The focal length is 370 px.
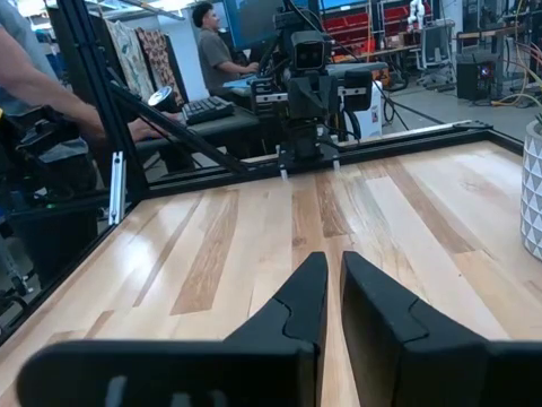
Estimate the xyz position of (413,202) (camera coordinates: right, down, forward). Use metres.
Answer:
(0.210, -0.001, 0.522)

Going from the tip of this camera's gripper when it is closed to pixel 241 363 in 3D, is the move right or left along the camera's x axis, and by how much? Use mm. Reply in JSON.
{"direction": "left", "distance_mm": 23}

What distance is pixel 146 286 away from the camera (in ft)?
1.53

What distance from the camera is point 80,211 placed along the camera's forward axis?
31.20 inches

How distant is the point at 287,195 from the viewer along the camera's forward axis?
651mm

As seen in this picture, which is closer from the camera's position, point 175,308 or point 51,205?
point 175,308

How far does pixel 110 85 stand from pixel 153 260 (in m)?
0.38

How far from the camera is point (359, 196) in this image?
0.58m

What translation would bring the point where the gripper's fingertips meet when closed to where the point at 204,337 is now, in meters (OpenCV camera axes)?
(-0.082, 0.109, 0.249)

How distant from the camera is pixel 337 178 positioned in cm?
67.9

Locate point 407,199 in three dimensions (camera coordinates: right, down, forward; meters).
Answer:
(0.204, -0.006, 0.534)

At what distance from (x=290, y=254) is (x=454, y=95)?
5362 millimetres

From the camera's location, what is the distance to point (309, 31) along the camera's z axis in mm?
580

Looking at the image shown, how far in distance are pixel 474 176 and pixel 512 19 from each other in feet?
16.53

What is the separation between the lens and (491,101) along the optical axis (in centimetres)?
452.5

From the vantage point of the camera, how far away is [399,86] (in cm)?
511.6

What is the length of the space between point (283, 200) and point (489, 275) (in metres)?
0.35

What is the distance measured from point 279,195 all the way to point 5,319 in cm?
41.8

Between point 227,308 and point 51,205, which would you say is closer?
point 227,308

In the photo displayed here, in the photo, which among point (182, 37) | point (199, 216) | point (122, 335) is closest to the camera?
point (122, 335)

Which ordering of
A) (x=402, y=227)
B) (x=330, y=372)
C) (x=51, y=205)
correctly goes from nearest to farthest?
(x=330, y=372) < (x=402, y=227) < (x=51, y=205)

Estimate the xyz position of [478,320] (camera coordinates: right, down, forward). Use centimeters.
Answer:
(17.7, 10.0, 29.7)

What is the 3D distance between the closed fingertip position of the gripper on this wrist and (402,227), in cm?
38.8

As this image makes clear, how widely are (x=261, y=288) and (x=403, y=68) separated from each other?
17.198 feet

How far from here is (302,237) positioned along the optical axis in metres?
0.49

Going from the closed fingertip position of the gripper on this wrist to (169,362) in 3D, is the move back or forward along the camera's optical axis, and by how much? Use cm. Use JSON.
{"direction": "back", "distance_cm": 7.3}
